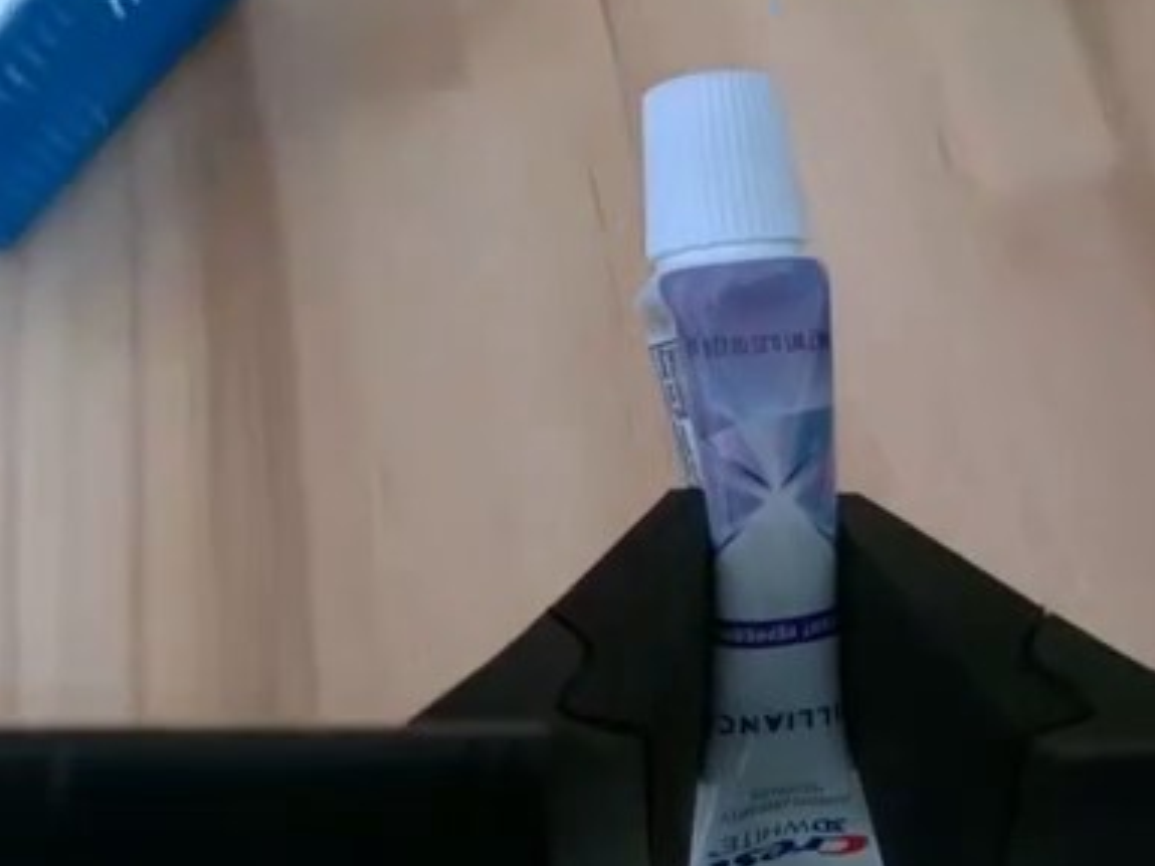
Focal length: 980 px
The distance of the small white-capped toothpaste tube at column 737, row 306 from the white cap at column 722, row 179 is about 13 millimeters.
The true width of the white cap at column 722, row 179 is 14 millimeters.
